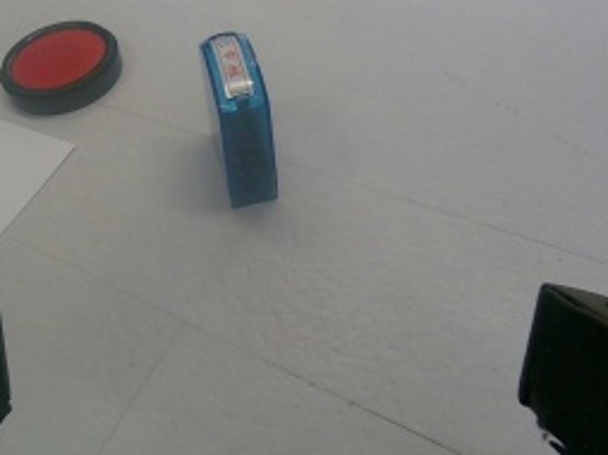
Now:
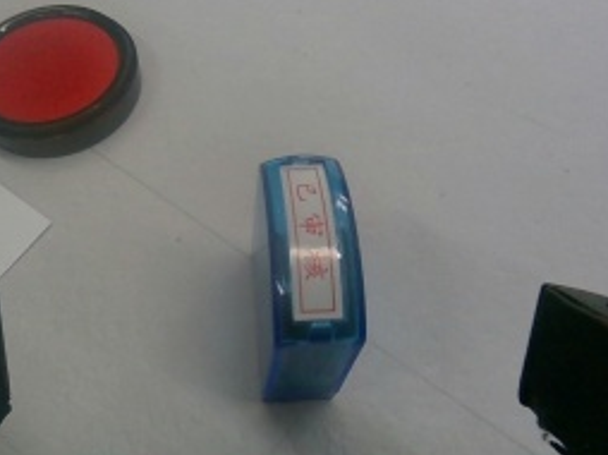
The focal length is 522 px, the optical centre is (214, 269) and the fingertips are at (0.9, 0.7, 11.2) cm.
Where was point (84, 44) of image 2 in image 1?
[81, 40]
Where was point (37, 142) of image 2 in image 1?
[58, 99]
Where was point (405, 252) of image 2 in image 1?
[312, 115]
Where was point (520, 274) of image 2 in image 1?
[389, 112]
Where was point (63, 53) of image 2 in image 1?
[68, 48]
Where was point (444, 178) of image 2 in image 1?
[332, 72]
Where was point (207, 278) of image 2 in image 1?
[185, 154]
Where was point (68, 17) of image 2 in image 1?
[69, 29]
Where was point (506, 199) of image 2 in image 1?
[374, 76]
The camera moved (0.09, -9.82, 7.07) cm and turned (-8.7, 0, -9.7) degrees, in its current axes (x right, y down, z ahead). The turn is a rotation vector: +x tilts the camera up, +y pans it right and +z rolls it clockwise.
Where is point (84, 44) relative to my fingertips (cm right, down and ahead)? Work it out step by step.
In image 1: (81, 40)
Lens distortion: small
With the camera's turn undone = (81, 40) rotated by (8.7, 0, 9.7) degrees = (120, -83)
Parallax in y = -83 - 44 = -127 px
Pixels from centre = -83 - 269 = -352 px
Depth = (focal length * move down - pixels from centre * move ahead) / parallax = (522 * (-9.82) - (-352) * 7.07) / (-127) = (-5126.04 - (-2488.64)) / (-127) = -2637.4 / (-127) = 20.8 cm
Right of the camera = (x - centre x) * depth / focal length = (84 - 214) * 20.8 / 522 = -5.2 cm
Down from the camera = (y - centre y) * depth / focal length = (44 - 269) * 20.8 / 522 = -9.0 cm
Offset = (right, down, depth) - fingertips = (-5.2, -9.0, 20.8) - (0.9, 0.7, 11.2) = (-6.1, -9.7, 9.6) cm
Between the fingers? no
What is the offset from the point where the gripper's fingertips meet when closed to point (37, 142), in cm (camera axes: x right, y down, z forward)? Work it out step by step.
In image 1: (58, 99)
Lens distortion: small
With the camera's turn undone = (58, 99) rotated by (8.7, 0, 9.7) degrees = (87, -20)
Parallax in y = -20 - 142 = -162 px
Pixels from centre = -20 - 269 = -289 px
Depth = (focal length * move down - pixels from centre * move ahead) / parallax = (522 * (-9.82) - (-289) * 7.07) / (-162) = (-5126.04 - (-2043.23)) / (-162) = -3082.81 / (-162) = 19.0 cm
Right of the camera = (x - centre x) * depth / focal length = (37 - 214) * 19.0 / 522 = -6.4 cm
Down from the camera = (y - centre y) * depth / focal length = (142 - 269) * 19.0 / 522 = -4.6 cm
Offset = (right, down, depth) - fingertips = (-6.4, -4.6, 19.0) - (0.9, 0.7, 11.2) = (-7.3, -5.3, 7.8) cm
Between the fingers? no
